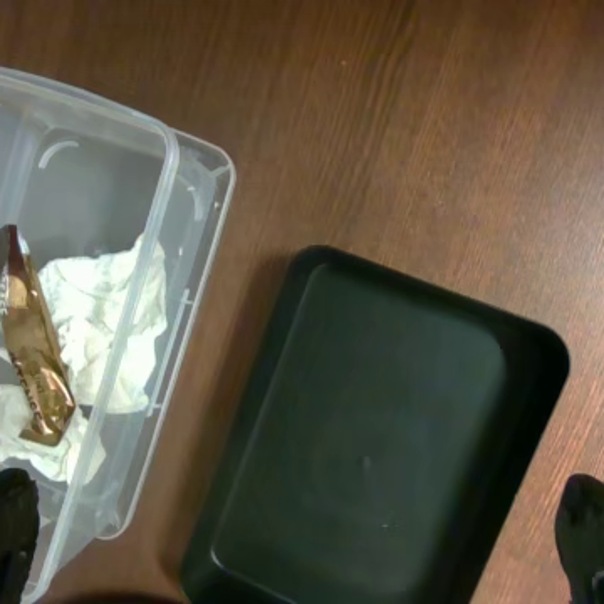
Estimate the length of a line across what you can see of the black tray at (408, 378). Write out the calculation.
True size ≈ 20.1 cm
Opposite edges: (237, 416), (506, 514)
Size in pixels = sqrt((506 - 237)^2 + (514 - 416)^2) = 286 px
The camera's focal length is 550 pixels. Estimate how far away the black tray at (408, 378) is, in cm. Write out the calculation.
Distance from the camera = focal length * true size / size in pixels = 550 * 20.1 / 286 = 38.7 cm
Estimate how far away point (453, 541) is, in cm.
38.0
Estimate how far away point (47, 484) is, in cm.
44.3
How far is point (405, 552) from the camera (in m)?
0.39
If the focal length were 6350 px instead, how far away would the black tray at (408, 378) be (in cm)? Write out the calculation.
Distance from the camera = focal length * true size / size in pixels = 6350 * 20.1 / 286 = 446.3 cm
